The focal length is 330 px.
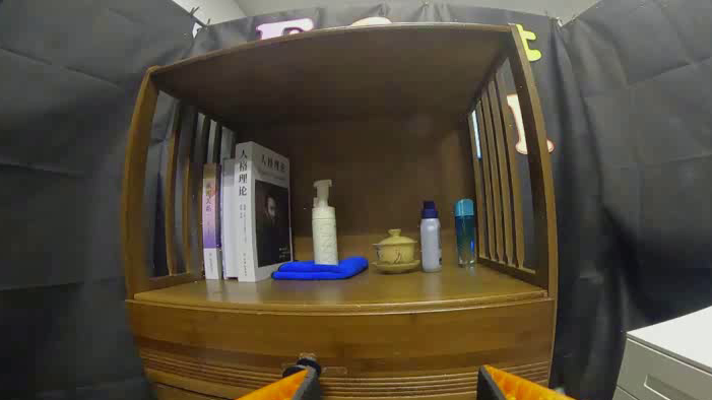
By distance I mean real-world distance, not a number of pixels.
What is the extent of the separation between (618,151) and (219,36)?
1.792 metres

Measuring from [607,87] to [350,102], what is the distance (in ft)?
3.555

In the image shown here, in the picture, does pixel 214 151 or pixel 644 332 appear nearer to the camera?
pixel 644 332

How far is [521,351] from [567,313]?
0.980 meters

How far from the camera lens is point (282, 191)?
69.4cm

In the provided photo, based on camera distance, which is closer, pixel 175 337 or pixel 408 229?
pixel 175 337

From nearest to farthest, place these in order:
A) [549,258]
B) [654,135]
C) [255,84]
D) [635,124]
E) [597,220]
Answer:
[549,258] → [255,84] → [654,135] → [635,124] → [597,220]

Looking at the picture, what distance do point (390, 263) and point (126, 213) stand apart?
1.472 feet

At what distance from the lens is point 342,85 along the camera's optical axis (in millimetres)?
569

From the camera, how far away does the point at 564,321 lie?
1.004m

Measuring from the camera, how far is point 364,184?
2.417 feet

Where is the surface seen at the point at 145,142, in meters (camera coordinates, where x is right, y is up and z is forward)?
(-0.327, 0.110, 0.435)

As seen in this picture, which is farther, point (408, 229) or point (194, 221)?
point (408, 229)

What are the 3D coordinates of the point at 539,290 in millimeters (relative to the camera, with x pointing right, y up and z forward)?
(205, -114, 319)

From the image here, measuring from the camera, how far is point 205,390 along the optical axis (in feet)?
1.108

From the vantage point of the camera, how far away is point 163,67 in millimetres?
430

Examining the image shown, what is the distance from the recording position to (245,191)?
569 mm

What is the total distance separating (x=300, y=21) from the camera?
1.230 metres

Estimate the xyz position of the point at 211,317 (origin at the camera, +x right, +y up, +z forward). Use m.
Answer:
(-0.179, -0.156, 0.353)

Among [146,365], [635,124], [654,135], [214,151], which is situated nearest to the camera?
[146,365]

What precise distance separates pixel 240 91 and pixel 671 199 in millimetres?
1232

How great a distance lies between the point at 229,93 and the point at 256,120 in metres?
0.159

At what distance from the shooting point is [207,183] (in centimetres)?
60.6
